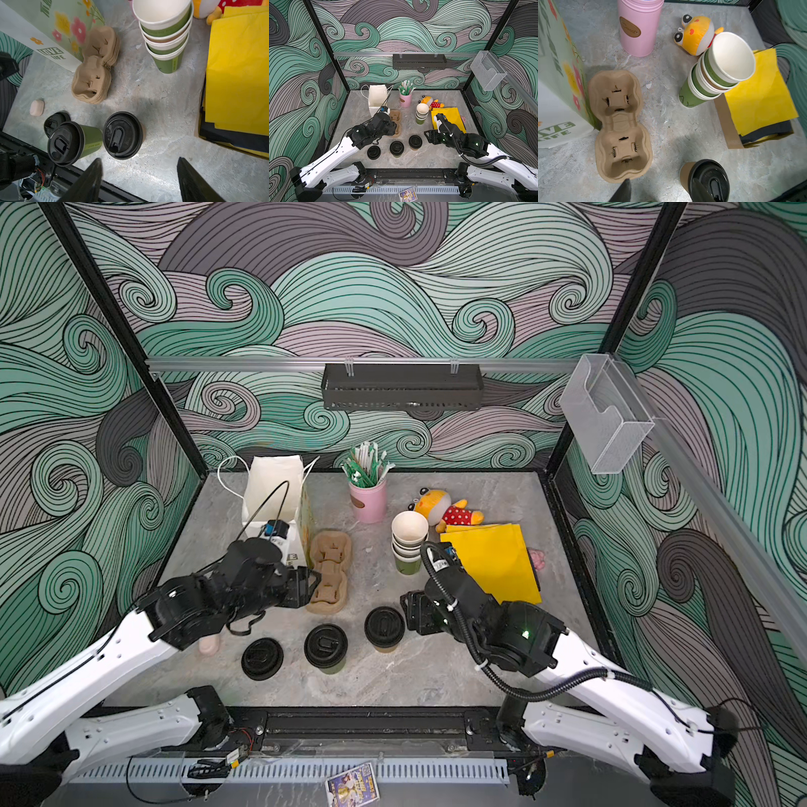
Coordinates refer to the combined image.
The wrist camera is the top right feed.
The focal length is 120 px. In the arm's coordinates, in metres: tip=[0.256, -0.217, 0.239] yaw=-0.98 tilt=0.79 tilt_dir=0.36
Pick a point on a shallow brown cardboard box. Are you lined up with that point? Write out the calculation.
Shallow brown cardboard box: at (727, 121)
Going straight down, the gripper lands at: (641, 166)
Error right in the image ≈ 0.249 m
Error up in the image ≈ 0.103 m
Image right, in the arm's axes = (cos(yaw), sin(yaw)) = (cos(-0.98), sin(-0.98)) = (0.557, -0.830)
Image up, in the arm's axes = (-sin(yaw), cos(yaw)) = (0.830, 0.557)
Move = error right × image right + error up × image up = 0.249 × (0.557, -0.830) + 0.103 × (0.830, 0.557) = (0.224, -0.149) m
Target = tip + move = (0.256, -0.217) + (0.224, -0.149) = (0.480, -0.366) m
Length of the move = √(0.224² + (-0.149)²) = 0.269 m
Lined up (within 0.02 m)? 0.269 ≥ 0.02, so no
